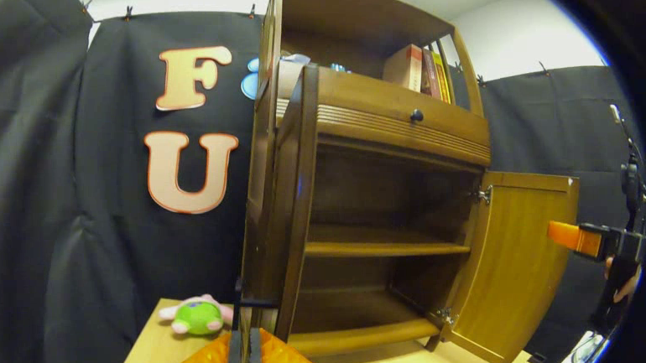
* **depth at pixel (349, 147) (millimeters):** 492
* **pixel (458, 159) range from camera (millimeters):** 589
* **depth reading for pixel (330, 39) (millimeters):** 868
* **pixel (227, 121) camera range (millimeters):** 867
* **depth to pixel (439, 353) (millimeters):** 646
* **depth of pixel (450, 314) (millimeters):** 636
